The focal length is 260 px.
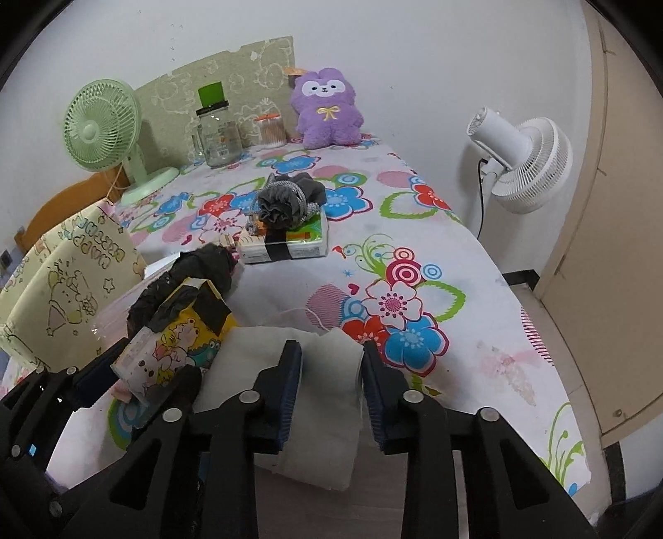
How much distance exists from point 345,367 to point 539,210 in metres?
1.113

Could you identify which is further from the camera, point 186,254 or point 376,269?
point 376,269

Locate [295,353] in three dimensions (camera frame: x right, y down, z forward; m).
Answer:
(-0.015, 0.030, 0.107)

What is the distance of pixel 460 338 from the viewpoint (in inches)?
5.52

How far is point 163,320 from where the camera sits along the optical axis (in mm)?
108

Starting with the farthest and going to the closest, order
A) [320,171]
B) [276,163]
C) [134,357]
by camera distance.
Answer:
[276,163], [320,171], [134,357]

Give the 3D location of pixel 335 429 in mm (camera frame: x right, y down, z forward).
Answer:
(3, 63, 97)

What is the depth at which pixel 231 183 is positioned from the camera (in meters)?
0.368

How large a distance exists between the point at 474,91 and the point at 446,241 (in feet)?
2.064

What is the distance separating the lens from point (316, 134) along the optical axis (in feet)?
1.418

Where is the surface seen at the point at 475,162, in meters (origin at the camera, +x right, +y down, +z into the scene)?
(0.446, -0.371, 0.622)

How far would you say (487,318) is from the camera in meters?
0.146

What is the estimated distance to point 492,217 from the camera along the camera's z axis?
30.57 inches

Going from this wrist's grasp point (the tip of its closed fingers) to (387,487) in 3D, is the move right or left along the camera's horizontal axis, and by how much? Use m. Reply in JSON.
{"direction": "right", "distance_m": 0.026}

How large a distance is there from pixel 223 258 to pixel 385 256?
12.6 centimetres

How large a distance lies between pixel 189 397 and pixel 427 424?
109mm

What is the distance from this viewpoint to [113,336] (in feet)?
0.443

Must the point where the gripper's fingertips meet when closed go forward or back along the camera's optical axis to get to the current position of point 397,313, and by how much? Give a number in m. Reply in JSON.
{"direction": "forward", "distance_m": 0.031}

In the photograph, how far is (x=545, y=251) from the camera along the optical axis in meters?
0.899

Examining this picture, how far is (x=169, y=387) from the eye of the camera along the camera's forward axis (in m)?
0.092

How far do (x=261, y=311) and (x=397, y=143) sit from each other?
0.618 metres

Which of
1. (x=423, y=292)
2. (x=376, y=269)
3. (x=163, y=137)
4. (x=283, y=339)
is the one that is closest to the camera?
(x=283, y=339)

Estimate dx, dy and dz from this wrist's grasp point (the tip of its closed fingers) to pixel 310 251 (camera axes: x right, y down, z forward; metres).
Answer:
(-0.016, -0.062, 0.072)

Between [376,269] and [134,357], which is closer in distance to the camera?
[134,357]

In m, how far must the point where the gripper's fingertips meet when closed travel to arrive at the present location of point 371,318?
0.042

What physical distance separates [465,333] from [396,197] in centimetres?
18.3
